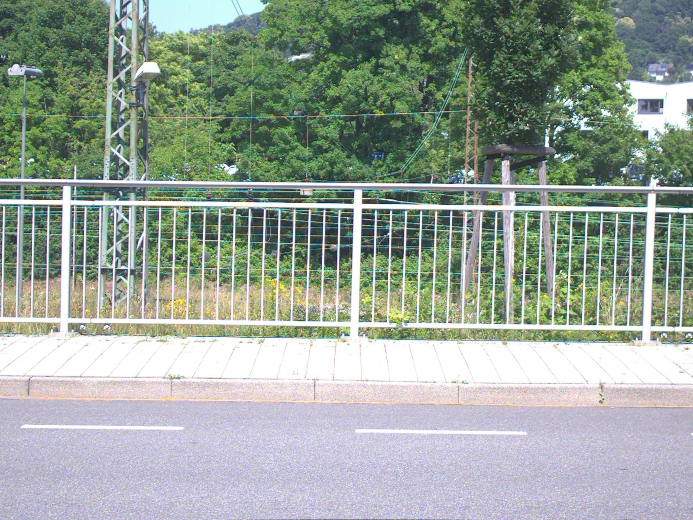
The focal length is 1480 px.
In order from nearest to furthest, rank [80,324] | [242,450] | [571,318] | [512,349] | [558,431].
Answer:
[242,450] < [558,431] < [512,349] < [80,324] < [571,318]

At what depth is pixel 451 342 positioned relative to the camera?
1179 cm

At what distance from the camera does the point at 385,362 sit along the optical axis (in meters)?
10.8

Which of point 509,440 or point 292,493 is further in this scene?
point 509,440

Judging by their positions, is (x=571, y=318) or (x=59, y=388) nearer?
(x=59, y=388)

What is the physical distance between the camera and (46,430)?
848 centimetres

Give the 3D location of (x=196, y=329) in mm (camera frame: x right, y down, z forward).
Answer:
(-1245, 578, 12354)

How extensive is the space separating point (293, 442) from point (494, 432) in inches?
46.7

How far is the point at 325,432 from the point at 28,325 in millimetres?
4805

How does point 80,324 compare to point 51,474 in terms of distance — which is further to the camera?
point 80,324

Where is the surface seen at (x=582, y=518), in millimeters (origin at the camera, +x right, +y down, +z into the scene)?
(999, 1085, 6275)

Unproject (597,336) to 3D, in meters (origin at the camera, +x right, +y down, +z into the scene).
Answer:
(2.08, 0.63, 12.29)

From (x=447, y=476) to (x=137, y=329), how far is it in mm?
5648

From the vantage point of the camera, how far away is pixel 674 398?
33.6 feet

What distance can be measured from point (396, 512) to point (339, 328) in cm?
639

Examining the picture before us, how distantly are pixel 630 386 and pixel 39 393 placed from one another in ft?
13.3

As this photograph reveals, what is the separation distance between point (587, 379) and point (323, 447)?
291cm

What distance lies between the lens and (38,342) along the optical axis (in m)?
11.4

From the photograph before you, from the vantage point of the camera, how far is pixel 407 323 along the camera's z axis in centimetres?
1317

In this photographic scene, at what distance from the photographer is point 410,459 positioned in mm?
7584

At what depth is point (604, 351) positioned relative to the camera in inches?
453

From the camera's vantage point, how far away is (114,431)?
842 cm

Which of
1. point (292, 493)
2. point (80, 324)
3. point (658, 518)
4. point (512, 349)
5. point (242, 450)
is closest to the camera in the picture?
point (658, 518)
